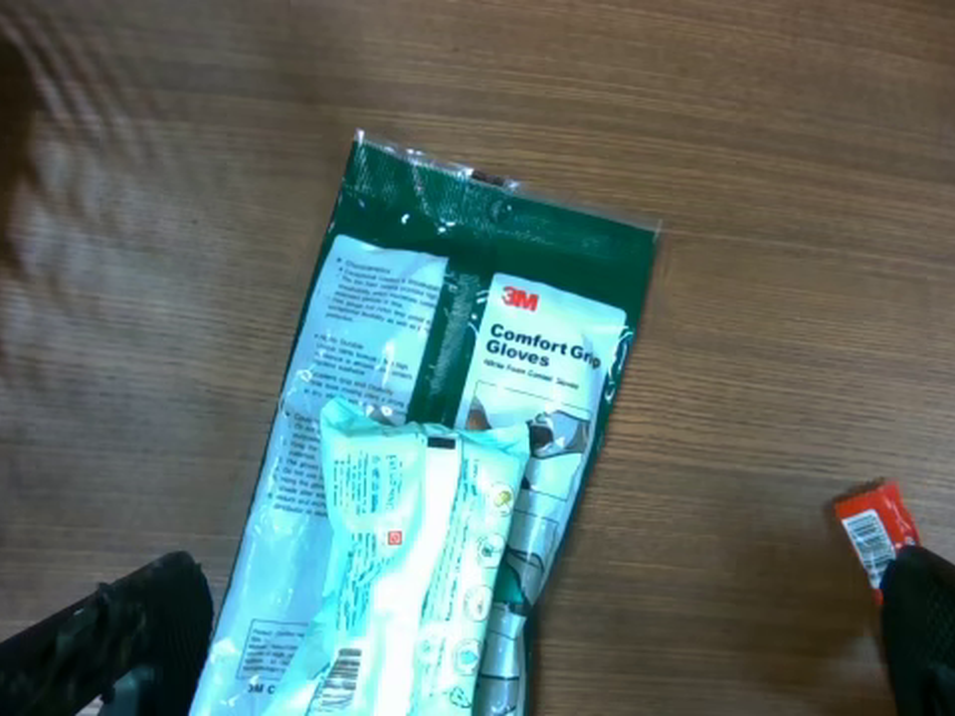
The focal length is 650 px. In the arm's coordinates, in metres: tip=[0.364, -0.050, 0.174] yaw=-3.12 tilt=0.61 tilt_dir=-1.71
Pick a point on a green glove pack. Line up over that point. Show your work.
Green glove pack: pixel (550, 366)
Where the gripper would land: (499, 506)
Error right in the image ≈ 0.021 m
Error up in the image ≈ 0.056 m
Image right, in the arm's axes = (cos(yaw), sin(yaw)) = (cos(-3.12), sin(-3.12)) = (-1.000, -0.022)
Image up, in the arm's axes = (-sin(yaw), cos(yaw)) = (0.022, -1.000)
Move = error right × image right + error up × image up = 0.021 × (-1.000, -0.022) + 0.056 × (0.022, -1.000) = (-0.020, -0.056) m
New position = tip + move = (0.364, -0.050) + (-0.020, -0.056) = (0.344, -0.106) m
Distance to move = √((-0.020)² + (-0.056)²) = 0.059 m
Lined up before the move (within 0.02 m)? 0.059 ≥ 0.02, so no
